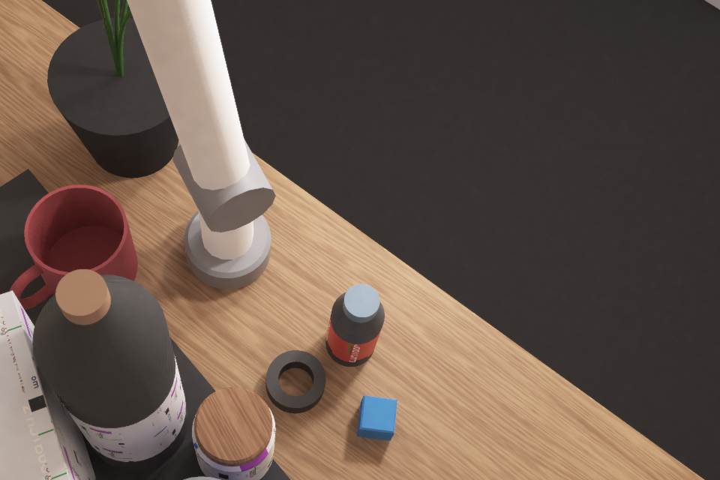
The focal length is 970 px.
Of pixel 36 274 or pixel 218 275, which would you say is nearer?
pixel 36 274

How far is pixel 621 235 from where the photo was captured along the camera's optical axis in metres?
1.94

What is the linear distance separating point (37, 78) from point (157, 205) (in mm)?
193

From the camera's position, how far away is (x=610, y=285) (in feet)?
6.21

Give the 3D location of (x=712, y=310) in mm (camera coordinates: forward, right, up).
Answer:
(1892, 688, -137)

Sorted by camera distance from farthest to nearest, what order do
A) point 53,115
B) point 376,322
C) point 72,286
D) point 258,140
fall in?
point 258,140
point 53,115
point 376,322
point 72,286

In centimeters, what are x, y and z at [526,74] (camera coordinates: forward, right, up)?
(208.3, 35.6, 35.5)

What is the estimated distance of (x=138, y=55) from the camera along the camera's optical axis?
0.89 meters

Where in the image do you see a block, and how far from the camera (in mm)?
[376,418], 852 mm

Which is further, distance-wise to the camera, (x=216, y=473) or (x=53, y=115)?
(x=53, y=115)

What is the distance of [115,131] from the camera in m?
0.85

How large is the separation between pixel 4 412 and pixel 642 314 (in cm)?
145.0

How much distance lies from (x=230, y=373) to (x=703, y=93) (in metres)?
1.56

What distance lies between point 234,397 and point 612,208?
1.35 metres

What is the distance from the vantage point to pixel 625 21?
2.17 meters

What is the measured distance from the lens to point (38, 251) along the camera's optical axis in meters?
0.88

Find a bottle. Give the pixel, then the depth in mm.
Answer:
[355, 325], 821 mm

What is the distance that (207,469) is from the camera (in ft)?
2.62

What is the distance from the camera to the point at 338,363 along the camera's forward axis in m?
0.90
